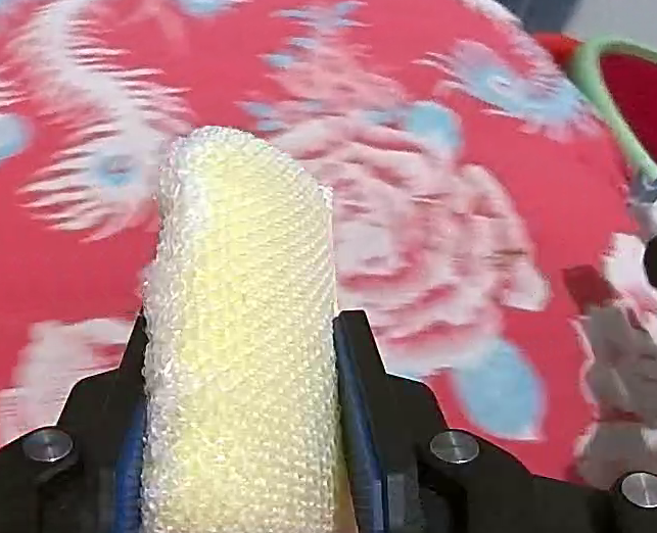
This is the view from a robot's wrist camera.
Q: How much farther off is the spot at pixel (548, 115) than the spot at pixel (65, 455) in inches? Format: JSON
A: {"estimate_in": 9.2}
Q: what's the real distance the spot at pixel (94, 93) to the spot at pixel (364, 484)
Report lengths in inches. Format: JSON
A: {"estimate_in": 8.2}
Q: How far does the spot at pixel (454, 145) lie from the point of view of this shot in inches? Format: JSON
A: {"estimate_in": 10.7}
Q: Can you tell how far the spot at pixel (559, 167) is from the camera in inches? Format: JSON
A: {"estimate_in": 11.1}
